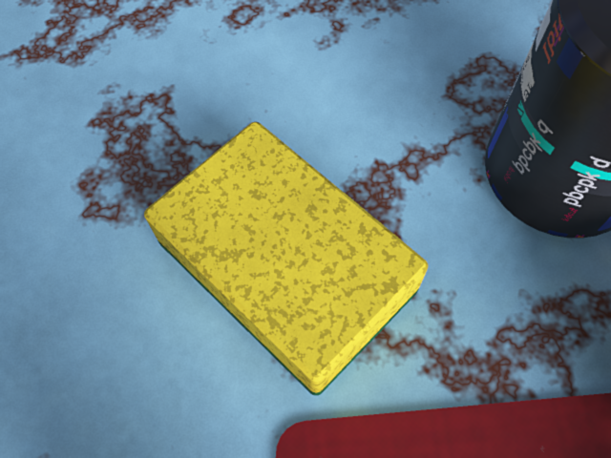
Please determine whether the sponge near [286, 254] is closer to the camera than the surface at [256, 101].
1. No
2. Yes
2. Yes
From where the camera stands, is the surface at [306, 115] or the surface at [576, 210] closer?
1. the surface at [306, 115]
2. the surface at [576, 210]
2. the surface at [576, 210]
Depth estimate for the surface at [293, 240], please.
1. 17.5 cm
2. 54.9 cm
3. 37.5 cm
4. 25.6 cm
4. 25.6 cm
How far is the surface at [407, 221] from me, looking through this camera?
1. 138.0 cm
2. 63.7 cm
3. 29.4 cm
3. 29.4 cm
